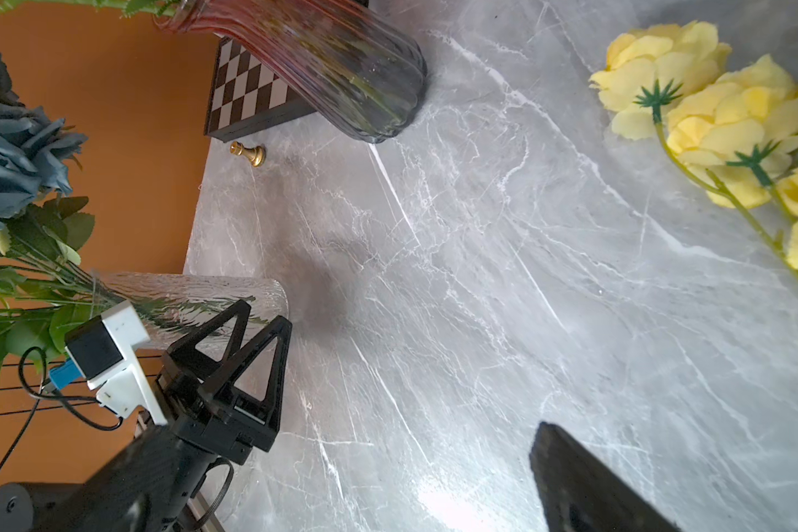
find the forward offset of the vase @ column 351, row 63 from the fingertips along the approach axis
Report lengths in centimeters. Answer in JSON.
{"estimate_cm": 27.2}
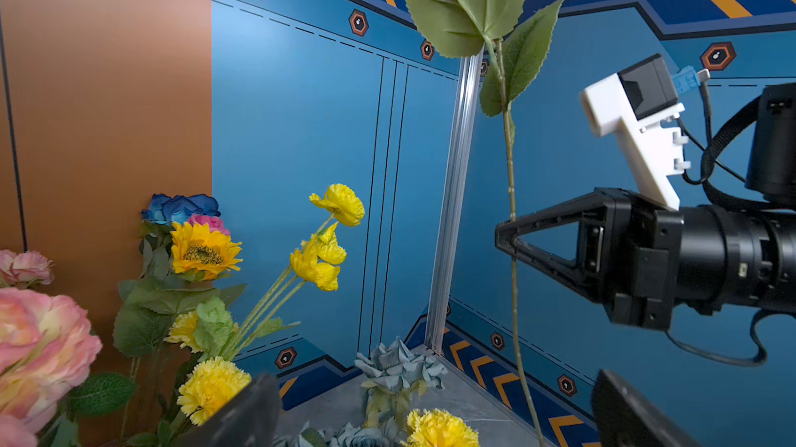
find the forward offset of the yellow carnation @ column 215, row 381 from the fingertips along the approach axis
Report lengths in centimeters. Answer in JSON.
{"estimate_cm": 15.2}
